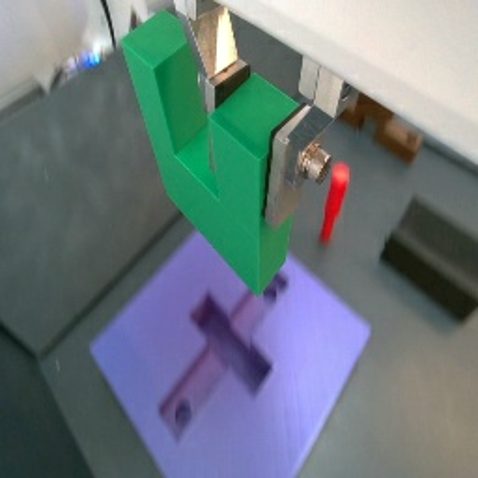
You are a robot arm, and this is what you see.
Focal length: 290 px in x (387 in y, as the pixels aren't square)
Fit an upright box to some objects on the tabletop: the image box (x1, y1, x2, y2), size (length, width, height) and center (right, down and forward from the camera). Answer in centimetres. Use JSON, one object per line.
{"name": "red peg", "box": [319, 162, 349, 243], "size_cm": [2.7, 2.2, 10.0], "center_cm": [13.2, -3.2, 41.9]}

